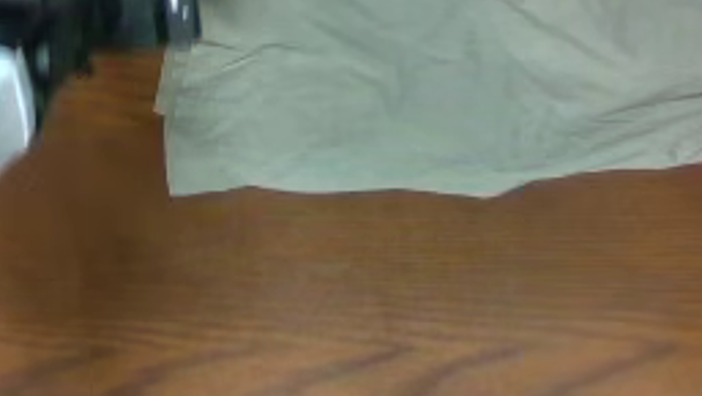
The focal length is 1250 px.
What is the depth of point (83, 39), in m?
0.754
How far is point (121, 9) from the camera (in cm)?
80.0
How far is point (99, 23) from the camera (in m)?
0.771
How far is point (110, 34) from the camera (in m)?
0.807
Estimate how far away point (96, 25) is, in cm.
76.8
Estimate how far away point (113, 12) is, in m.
0.789
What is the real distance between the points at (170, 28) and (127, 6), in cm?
3.4
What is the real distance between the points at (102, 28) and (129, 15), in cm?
2.7
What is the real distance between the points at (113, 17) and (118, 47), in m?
0.024
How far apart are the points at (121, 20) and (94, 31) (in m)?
0.039
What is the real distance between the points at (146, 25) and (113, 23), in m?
0.021
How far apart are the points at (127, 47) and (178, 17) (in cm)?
3.9
